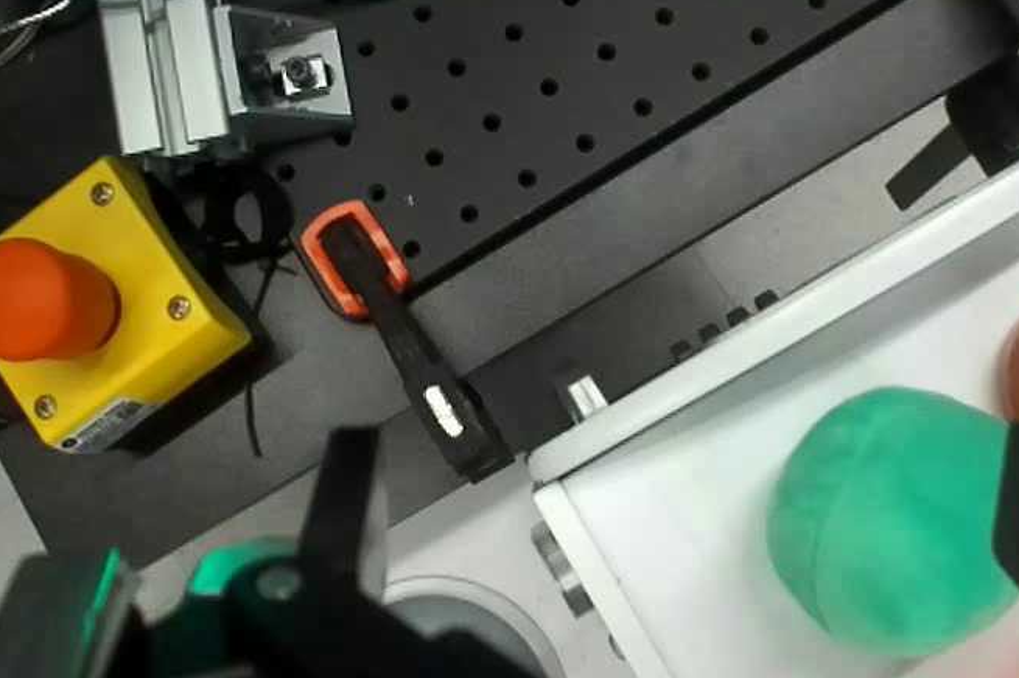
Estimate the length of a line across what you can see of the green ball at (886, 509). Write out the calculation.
Real span ≈ 6.3 cm
Edge pixels: (878, 389), (898, 658)
Span in pixels = √((898 − 878)² + (658 − 389)²) = 270 px
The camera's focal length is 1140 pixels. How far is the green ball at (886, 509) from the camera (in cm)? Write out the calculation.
Distance = focal length × real span / span in pixels = 1140 × 6.3 / 270 = 26.6 cm
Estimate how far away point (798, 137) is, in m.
0.43
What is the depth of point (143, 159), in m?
0.41
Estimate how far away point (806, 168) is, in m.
0.43
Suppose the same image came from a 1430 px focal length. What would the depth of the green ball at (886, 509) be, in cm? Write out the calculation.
Distance = focal length × real span / span in pixels = 1430 × 6.3 / 270 = 33.4 cm
